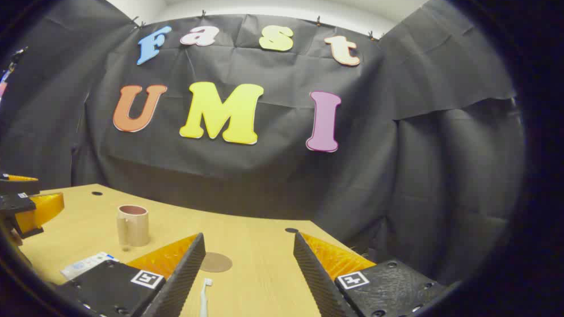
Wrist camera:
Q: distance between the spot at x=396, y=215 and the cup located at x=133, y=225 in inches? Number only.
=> 39.0
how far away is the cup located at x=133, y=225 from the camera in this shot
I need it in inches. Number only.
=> 10.9
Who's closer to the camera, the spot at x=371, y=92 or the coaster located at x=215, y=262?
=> coaster located at x=215, y=262
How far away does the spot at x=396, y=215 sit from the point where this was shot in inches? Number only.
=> 27.5
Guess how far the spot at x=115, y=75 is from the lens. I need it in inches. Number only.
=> 25.7
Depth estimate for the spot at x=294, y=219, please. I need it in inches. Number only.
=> 31.1
